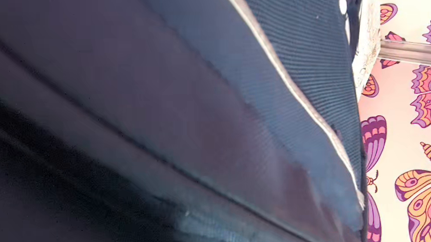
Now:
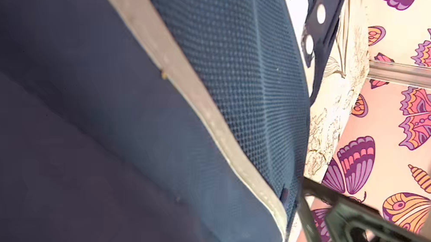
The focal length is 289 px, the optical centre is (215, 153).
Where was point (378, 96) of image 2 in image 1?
[389, 75]
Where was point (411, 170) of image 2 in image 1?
[423, 147]
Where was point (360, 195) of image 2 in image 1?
[372, 174]
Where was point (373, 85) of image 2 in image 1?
[383, 64]
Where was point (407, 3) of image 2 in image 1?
out of view
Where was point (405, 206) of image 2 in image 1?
[417, 183]
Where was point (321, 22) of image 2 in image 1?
out of view
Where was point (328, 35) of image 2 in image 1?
out of view
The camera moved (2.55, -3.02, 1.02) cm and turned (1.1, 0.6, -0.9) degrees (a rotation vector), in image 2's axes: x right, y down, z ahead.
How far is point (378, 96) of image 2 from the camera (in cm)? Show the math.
Same point in image 1: (389, 75)
Lens distortion: small, but non-square pixels can throw off triangulation
Depth ≈ 76.7 cm
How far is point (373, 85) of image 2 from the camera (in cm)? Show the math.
Same point in image 1: (383, 64)
Lens distortion: small, but non-square pixels can throw off triangulation
Depth ≈ 78.4 cm
